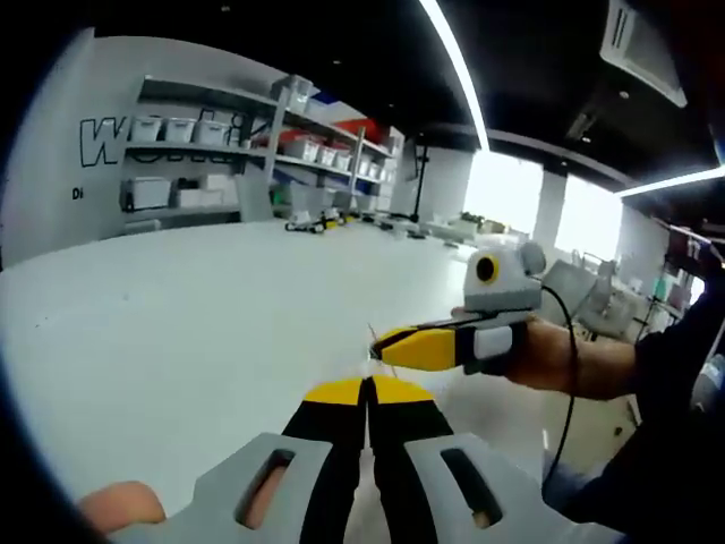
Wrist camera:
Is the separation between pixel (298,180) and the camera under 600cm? Yes.
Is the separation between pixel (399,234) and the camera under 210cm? Yes.
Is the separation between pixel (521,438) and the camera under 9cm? No.
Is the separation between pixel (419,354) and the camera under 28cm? Yes.
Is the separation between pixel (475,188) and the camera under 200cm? No.
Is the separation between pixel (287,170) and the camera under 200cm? No.
